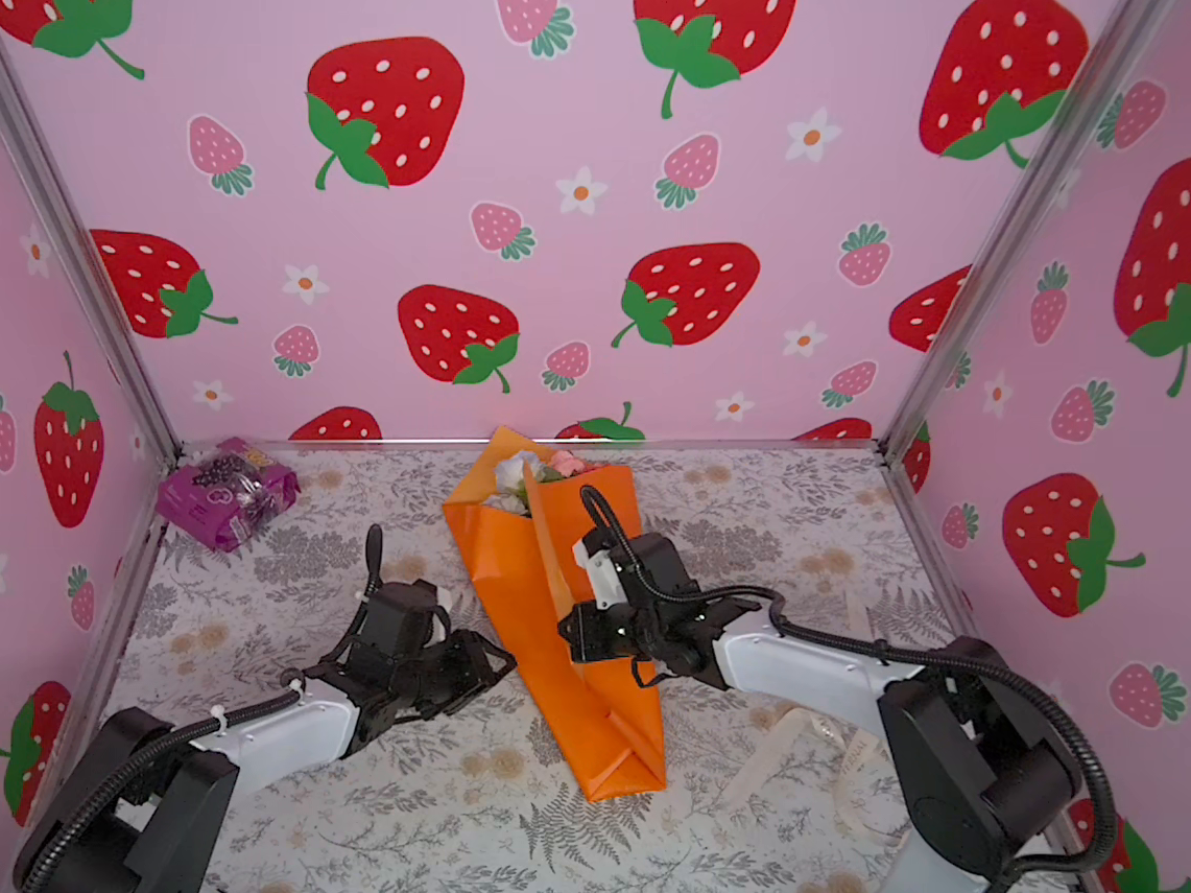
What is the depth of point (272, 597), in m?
1.06
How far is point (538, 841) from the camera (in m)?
0.85
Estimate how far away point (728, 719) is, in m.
0.94
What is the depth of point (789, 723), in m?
0.94
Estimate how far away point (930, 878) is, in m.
0.56
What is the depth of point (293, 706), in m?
0.60
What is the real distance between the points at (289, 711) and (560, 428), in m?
0.79
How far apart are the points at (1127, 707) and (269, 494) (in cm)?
107.7
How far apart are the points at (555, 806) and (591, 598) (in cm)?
24.5
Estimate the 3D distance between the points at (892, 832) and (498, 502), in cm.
62.6
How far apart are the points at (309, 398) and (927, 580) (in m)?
0.95
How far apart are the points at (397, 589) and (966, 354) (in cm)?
91.1
